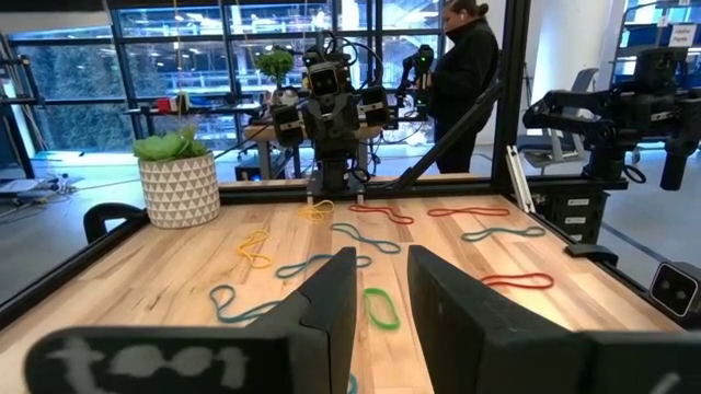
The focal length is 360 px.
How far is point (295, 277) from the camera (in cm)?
47.7
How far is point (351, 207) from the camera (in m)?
0.731
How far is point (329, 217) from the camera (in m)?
0.687
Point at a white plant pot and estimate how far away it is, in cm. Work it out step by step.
Location: (179, 181)
Endpoints: (176, 161), (185, 226)
Span in the image = √((185 − 176)² + (226 − 161)²) = 66 px
Actual span ≈ 12.0 cm
Distance from the camera = focal length × actual span / span in the image = 360 × 12.0 / 66 = 65.5 cm
